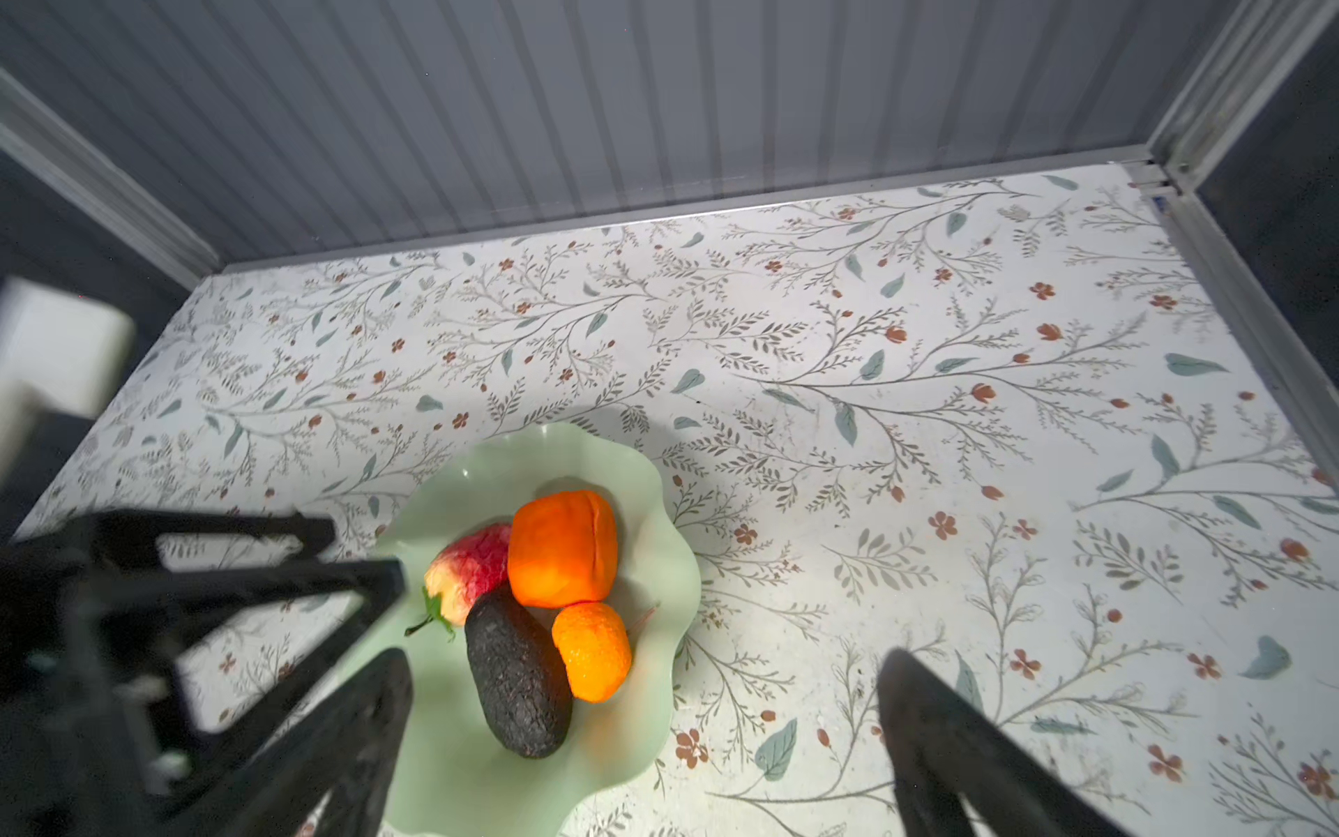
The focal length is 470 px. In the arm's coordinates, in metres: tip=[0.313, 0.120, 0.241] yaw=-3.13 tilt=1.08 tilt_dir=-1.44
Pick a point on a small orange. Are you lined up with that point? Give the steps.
Small orange: pixel (588, 626)
Going straight down, the gripper lands at: (724, 724)
Gap right in the picture ≈ -0.071 m
Gap up in the picture ≈ 0.046 m
Picture right, in the arm's axes = (cos(yaw), sin(yaw)) = (cos(-3.13), sin(-3.13)) = (-1.000, -0.012)
Picture up, in the arm's axes = (-sin(yaw), cos(yaw)) = (0.012, -1.000)
Move = gap right · picture right + gap up · picture up = -0.071 · (-1.000, -0.012) + 0.046 · (0.012, -1.000) = (0.072, -0.045) m
Goal = tip + move = (0.313, 0.120) + (0.072, -0.045) = (0.385, 0.075) m
Distance to move = √(0.072² + (-0.045)²) = 0.085 m
Lined up (within 0.02 m)? 0.085 ≥ 0.02, so no
